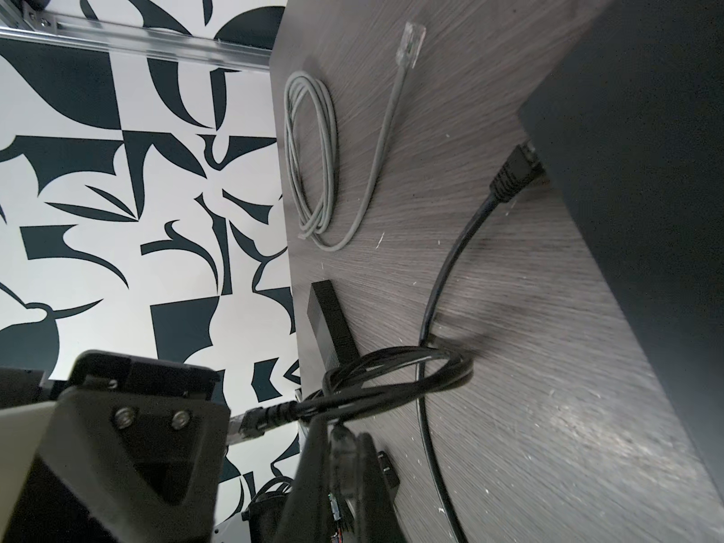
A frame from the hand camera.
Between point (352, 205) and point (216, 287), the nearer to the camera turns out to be point (352, 205).
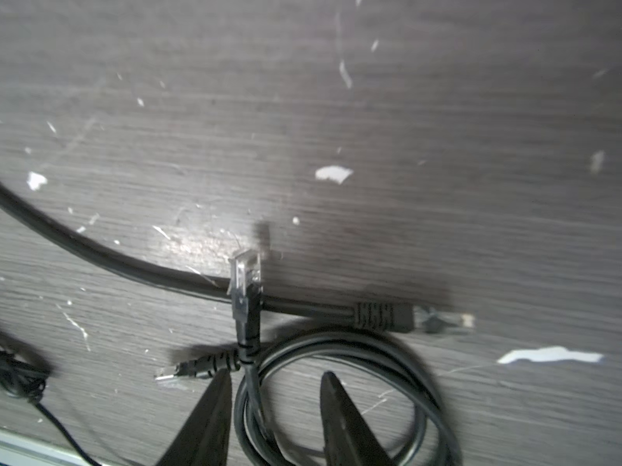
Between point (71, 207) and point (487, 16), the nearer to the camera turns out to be point (487, 16).
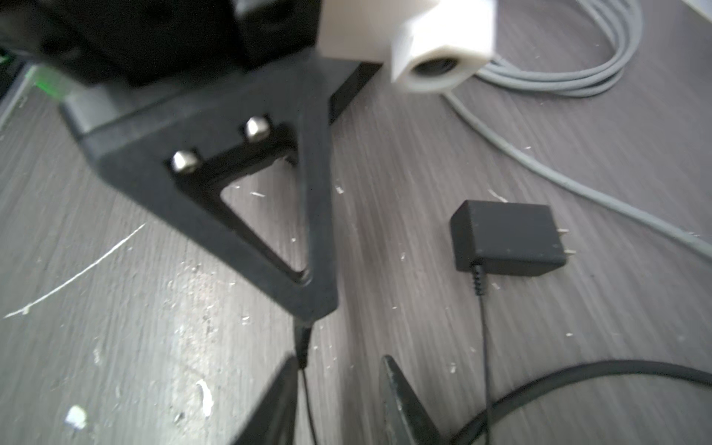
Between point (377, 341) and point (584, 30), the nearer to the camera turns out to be point (377, 341).
